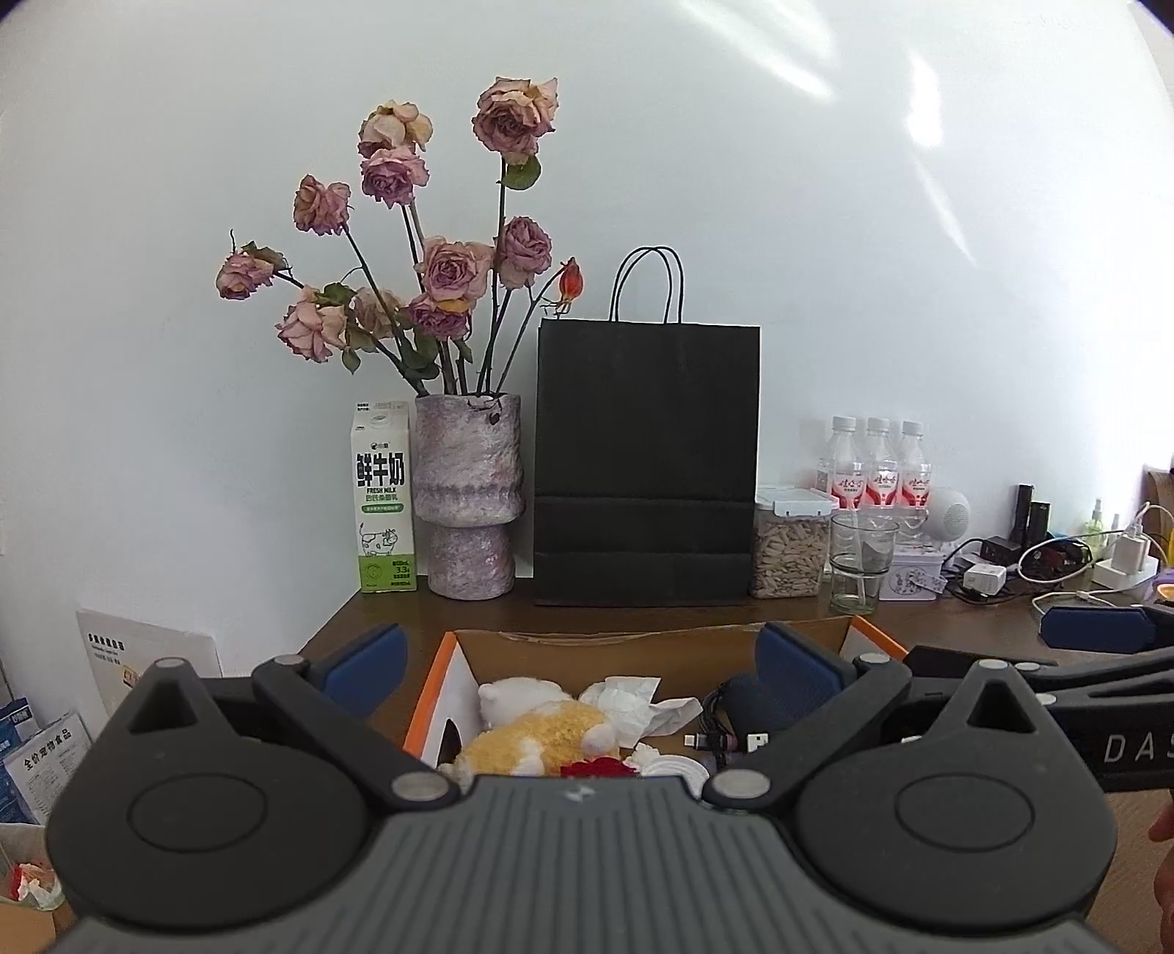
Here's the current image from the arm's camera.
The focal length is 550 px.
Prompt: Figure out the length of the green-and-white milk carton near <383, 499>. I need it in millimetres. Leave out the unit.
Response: 231

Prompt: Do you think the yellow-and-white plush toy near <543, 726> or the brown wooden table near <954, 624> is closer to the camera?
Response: yellow-and-white plush toy

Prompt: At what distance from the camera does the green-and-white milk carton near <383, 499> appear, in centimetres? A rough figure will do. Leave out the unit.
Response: 62

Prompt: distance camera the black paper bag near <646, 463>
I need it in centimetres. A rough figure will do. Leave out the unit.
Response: 61

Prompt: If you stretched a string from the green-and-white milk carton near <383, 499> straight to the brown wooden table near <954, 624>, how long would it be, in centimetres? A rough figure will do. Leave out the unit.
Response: 70

